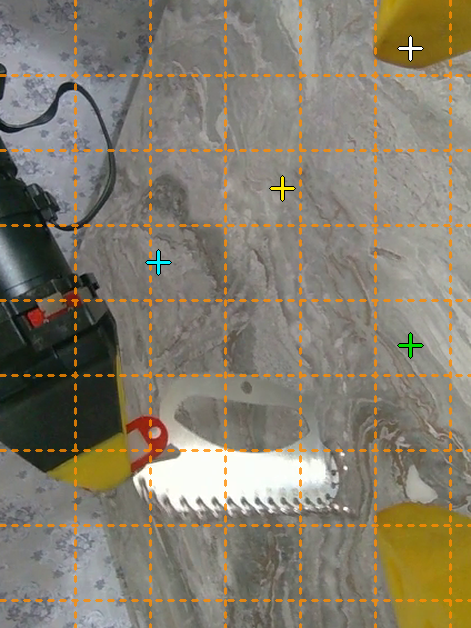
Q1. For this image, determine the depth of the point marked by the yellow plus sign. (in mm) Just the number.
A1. 366

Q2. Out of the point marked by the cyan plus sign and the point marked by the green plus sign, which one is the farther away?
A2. point marked by the cyan plus sign

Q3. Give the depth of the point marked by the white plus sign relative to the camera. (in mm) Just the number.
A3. 84

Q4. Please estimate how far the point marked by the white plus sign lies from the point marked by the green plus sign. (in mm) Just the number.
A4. 217

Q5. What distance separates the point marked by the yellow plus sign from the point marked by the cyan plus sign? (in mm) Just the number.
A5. 207

